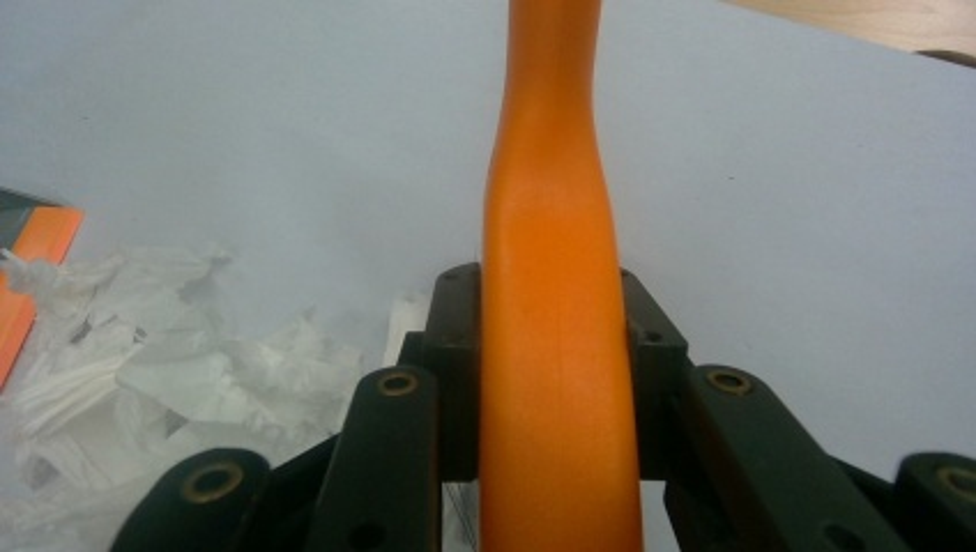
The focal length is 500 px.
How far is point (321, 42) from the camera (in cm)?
25.2
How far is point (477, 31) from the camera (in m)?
0.245
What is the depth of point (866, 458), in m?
0.136
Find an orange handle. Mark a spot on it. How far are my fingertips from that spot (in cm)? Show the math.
Where the fingertips would meet: pixel (526, 304), depth ≈ 11.2 cm
Orange handle: pixel (560, 488), depth ≈ 6.8 cm
Forward = object depth − fingertip depth = 6.8 − 11.2 = -4.4 cm
Right of the fingertips ≈ 0.1 cm
Down from the fingertips ≈ 2.3 cm
Straight-line distance = √(forward² + right² + down²) = √((-4.4)² + 0.1² + 2.3²) = 5.0 cm
